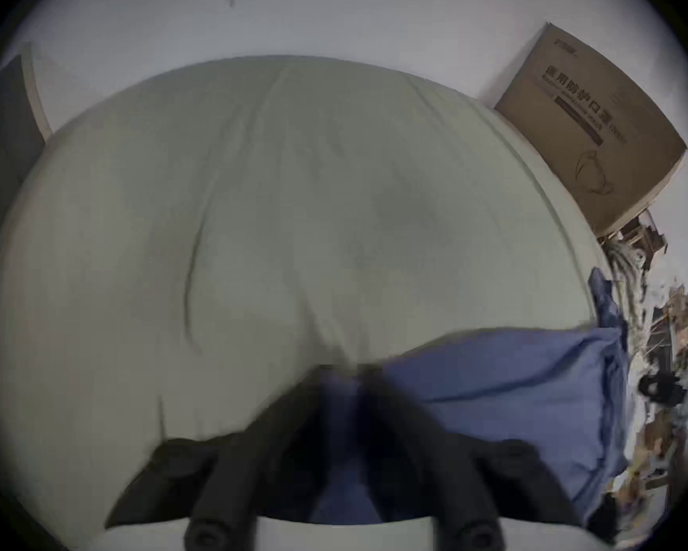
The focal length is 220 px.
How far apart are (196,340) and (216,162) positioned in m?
0.128

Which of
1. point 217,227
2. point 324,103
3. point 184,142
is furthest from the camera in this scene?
point 324,103

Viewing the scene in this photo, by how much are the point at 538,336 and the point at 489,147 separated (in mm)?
317

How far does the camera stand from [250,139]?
0.155 m

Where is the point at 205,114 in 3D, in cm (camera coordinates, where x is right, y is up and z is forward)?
(-14.2, 16.2, 16.0)

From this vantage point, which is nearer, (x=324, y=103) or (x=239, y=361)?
(x=239, y=361)

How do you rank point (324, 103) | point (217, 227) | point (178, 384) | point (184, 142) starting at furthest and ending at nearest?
point (324, 103) → point (184, 142) → point (217, 227) → point (178, 384)

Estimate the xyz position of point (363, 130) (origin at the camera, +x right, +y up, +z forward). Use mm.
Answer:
(20, 146, 195)

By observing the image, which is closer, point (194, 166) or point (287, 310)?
point (287, 310)

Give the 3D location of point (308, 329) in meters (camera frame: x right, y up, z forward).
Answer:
(-0.018, -0.027, 0.109)

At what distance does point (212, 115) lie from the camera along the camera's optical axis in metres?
0.161

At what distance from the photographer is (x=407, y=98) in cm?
27.9

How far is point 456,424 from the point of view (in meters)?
0.103

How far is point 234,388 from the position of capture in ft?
0.292

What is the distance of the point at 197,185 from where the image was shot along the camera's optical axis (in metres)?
0.126

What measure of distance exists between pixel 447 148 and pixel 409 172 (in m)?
0.102

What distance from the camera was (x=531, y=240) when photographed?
203mm

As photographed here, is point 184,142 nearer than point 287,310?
No

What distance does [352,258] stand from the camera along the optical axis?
5.19 inches

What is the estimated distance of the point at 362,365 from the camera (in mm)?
109

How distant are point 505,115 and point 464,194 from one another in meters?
0.772

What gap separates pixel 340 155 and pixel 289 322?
0.138m

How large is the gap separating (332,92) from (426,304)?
0.918 ft
